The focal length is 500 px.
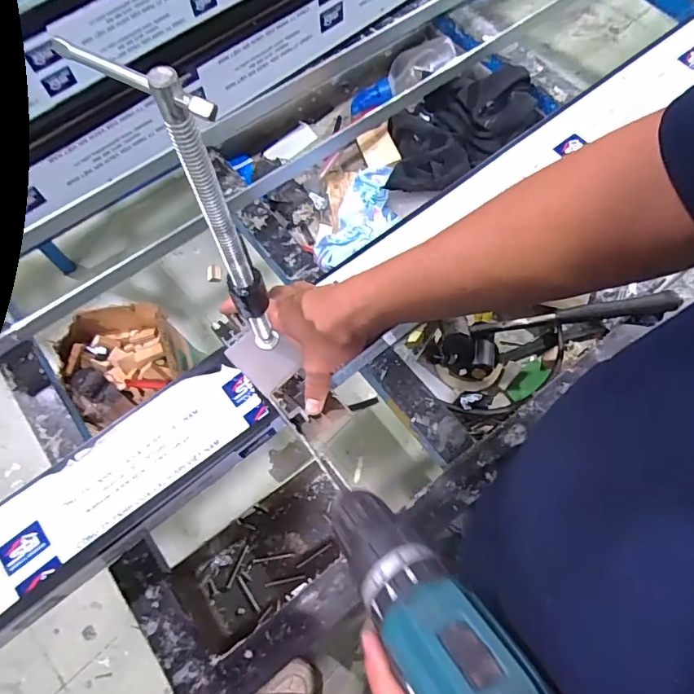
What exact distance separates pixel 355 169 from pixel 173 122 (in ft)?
1.971

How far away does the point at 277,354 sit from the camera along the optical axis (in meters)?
0.474

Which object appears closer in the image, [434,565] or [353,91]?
[434,565]

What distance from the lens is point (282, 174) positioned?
0.673 meters

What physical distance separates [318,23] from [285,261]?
1.223ft

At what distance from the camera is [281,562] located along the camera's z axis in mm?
605

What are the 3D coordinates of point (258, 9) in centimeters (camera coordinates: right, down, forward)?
(-11.6, -44.3, 65.8)

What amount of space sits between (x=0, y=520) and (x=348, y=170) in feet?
2.147

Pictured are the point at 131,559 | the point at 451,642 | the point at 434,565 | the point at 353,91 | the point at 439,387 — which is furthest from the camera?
the point at 353,91

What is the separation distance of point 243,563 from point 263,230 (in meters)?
0.419

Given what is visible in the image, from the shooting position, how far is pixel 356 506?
330mm

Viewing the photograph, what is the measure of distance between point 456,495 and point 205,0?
2.721 feet

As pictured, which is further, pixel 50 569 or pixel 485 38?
pixel 485 38

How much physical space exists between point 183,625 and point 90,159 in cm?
55.7

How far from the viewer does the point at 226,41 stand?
25.79 inches

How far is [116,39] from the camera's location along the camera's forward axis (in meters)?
0.746

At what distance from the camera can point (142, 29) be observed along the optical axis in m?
0.757

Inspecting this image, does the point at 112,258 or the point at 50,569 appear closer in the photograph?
the point at 50,569

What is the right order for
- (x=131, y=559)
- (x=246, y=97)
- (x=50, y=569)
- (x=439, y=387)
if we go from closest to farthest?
(x=50, y=569) < (x=131, y=559) < (x=439, y=387) < (x=246, y=97)

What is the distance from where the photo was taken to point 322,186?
31.17 inches

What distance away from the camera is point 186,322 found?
1.513 metres

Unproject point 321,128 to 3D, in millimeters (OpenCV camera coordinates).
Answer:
(-44, -377, 864)

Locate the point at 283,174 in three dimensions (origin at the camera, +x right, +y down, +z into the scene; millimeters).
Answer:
(-85, -232, 675)
